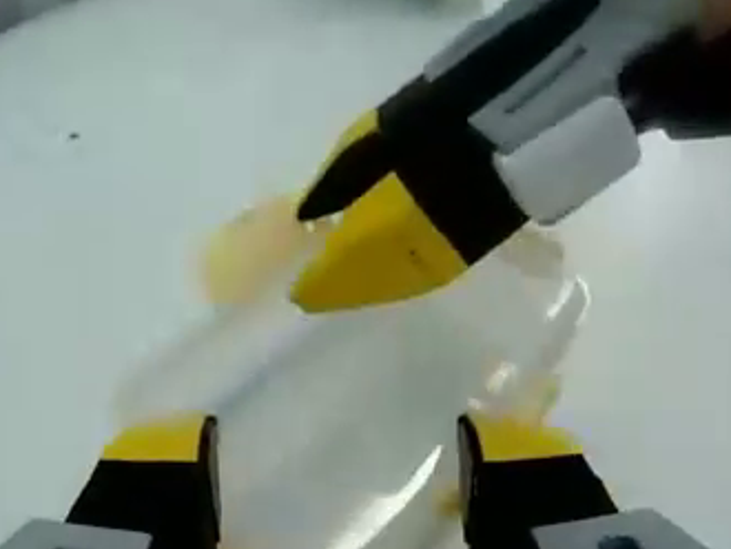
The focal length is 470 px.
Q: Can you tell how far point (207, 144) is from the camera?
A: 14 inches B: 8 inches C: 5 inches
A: A
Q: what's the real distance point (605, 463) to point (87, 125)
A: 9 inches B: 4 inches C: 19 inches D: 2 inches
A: C
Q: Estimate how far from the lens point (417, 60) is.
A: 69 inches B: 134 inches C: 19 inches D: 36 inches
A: C
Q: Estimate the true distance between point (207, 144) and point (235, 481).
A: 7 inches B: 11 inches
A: B
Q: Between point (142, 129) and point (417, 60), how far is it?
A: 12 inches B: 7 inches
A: A
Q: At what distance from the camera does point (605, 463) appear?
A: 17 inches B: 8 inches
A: B
